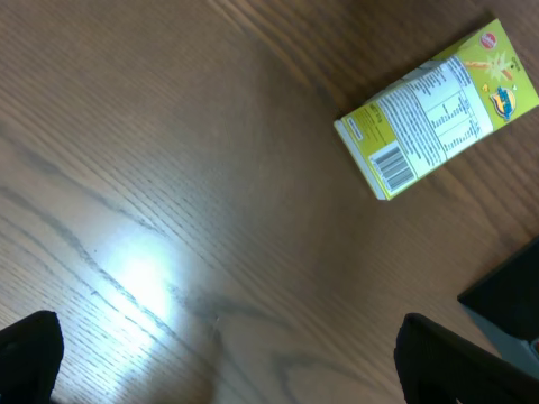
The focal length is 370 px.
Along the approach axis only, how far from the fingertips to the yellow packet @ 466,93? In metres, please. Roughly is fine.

0.23 m.

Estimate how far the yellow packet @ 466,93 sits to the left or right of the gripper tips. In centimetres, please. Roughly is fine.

Right 19 cm.

